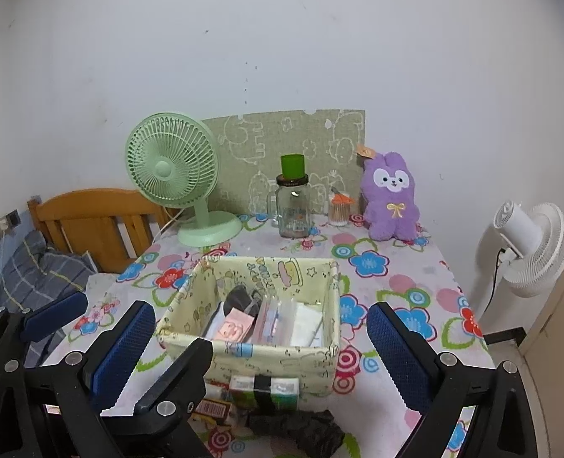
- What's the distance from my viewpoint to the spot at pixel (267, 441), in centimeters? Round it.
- 21 cm
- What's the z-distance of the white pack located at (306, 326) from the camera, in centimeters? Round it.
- 32 cm
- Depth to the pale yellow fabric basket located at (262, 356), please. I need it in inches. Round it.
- 9 in
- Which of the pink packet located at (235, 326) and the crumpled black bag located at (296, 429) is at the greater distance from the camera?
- The pink packet
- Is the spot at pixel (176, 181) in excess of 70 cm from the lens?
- No
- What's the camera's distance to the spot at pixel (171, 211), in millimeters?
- 735 mm
